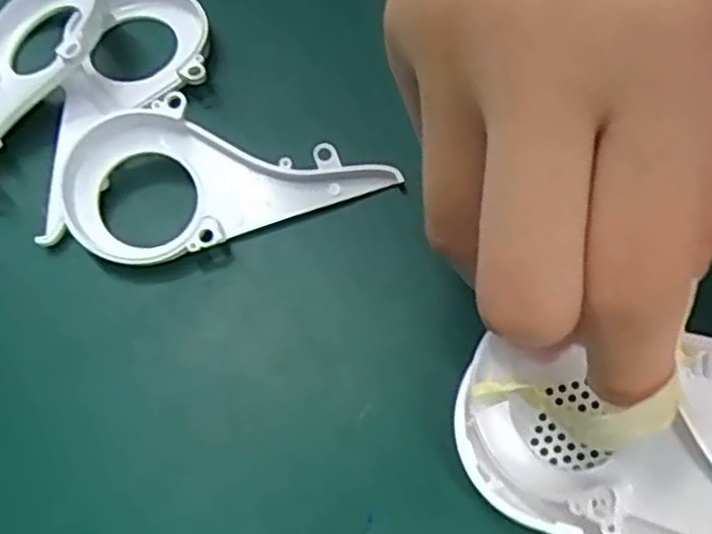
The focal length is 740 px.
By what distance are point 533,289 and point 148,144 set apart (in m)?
0.140

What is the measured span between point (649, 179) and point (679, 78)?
0.052 feet

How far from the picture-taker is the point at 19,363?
2.227 feet

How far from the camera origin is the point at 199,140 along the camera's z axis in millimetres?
220

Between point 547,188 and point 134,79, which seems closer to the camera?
point 547,188

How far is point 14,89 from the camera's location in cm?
23.9

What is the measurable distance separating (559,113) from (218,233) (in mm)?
119

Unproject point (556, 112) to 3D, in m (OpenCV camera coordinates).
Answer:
(0.032, -0.024, 0.116)

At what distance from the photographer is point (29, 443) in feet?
2.320

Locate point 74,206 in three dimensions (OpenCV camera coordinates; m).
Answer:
(-0.080, -0.017, 0.214)

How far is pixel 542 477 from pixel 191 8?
0.186 m

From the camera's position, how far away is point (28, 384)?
688 millimetres

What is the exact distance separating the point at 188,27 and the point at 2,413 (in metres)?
0.555

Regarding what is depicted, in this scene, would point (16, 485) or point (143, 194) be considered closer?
point (143, 194)

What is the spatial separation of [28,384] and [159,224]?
1.769ft

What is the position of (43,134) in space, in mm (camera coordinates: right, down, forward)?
(-99, -42, 240)

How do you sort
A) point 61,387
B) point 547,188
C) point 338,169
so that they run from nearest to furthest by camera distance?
1. point 547,188
2. point 338,169
3. point 61,387

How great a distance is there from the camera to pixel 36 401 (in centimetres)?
69.6

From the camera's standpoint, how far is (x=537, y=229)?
120mm

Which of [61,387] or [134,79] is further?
[61,387]

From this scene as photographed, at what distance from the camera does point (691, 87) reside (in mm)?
113

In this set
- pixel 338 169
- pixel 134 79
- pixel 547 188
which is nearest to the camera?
pixel 547 188

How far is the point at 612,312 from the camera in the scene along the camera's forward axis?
0.123 meters
